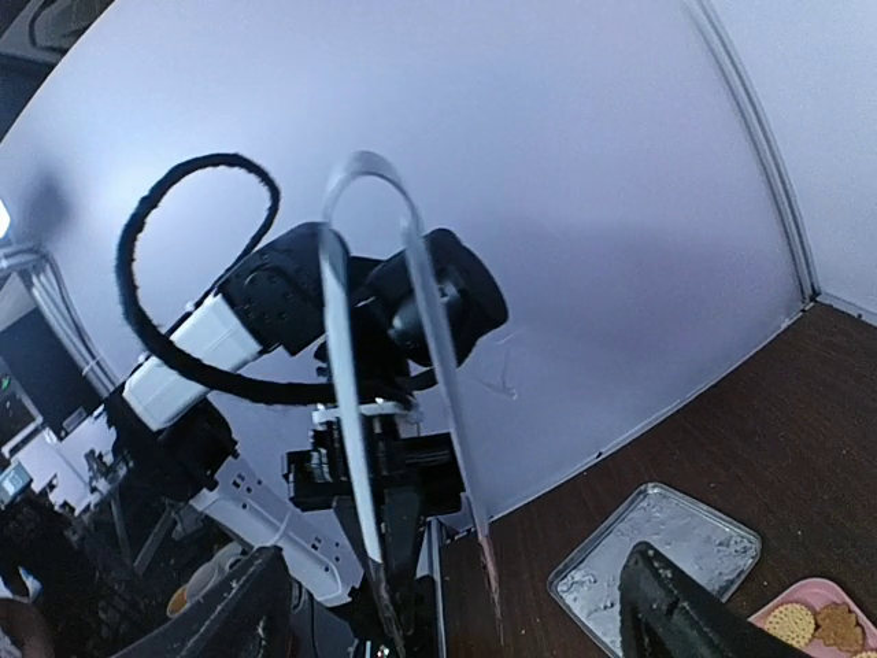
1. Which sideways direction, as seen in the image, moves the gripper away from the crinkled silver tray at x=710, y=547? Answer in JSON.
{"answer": "left"}
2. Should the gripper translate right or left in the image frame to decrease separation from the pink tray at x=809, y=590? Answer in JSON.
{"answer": "right"}
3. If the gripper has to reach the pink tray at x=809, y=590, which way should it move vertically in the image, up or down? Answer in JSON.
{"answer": "down"}
